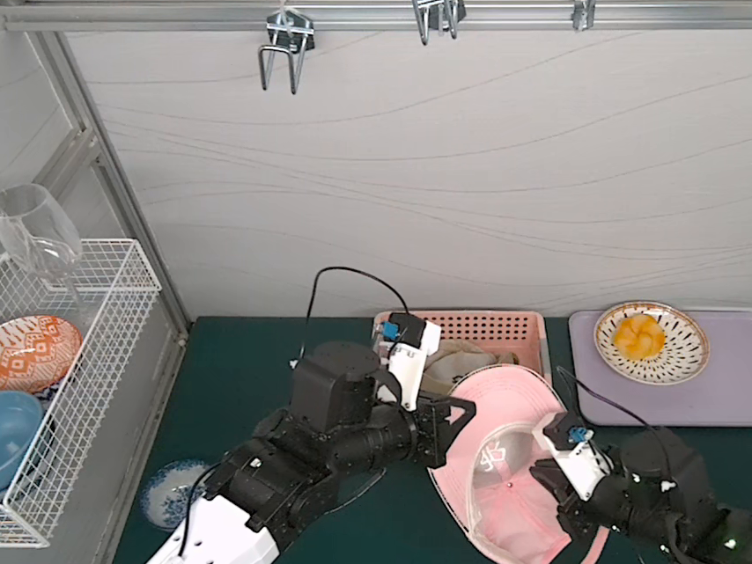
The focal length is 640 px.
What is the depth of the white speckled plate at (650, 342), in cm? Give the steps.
Edges: (594, 342), (707, 342)
Physical span ≈ 20.1 cm
Span in the image = 707 − 594 = 113 px
Depth = focal length × physical span / span in the image = 640 × 20.1 / 113 = 113.8 cm
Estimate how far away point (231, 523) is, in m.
0.48
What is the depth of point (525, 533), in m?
0.83
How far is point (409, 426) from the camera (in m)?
0.61
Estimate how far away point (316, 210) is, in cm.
106.8
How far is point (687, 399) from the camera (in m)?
1.10
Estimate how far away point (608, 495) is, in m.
0.66
